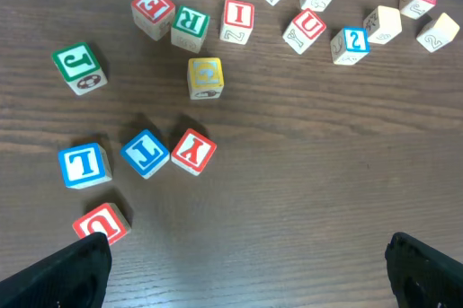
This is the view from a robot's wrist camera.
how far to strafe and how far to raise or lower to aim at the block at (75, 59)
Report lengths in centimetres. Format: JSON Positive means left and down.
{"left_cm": 14.5, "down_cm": -3.0}
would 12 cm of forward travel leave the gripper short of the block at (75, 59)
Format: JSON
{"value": true}
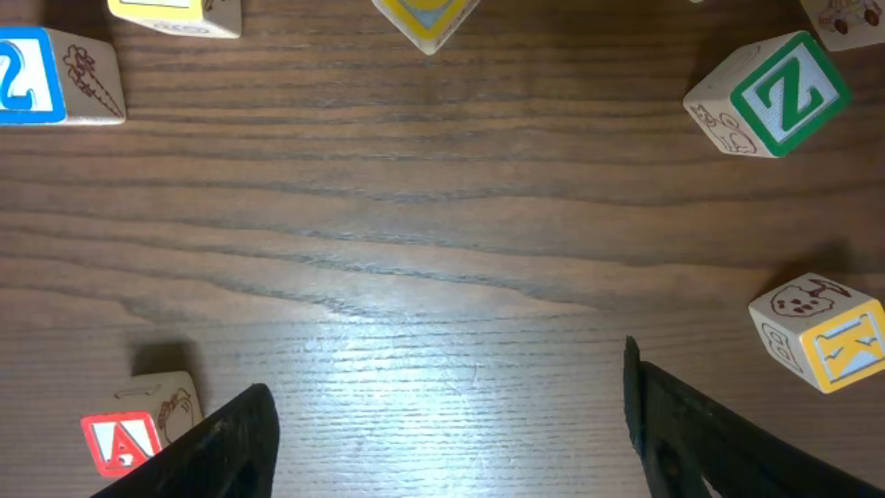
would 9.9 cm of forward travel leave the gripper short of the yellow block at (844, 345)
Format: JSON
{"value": false}
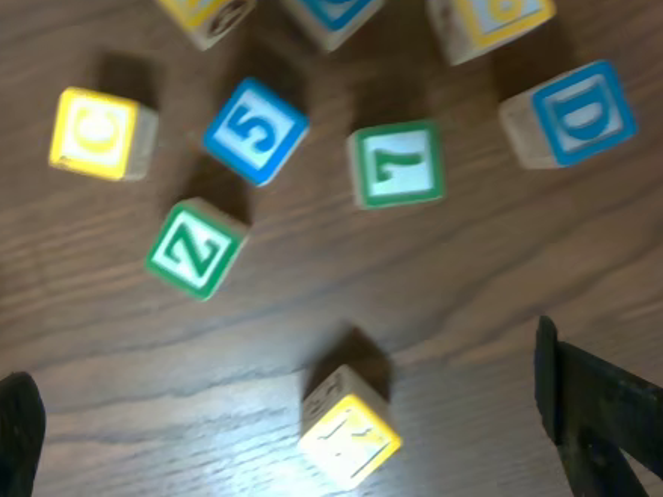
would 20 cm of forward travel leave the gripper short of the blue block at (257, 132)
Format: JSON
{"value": false}
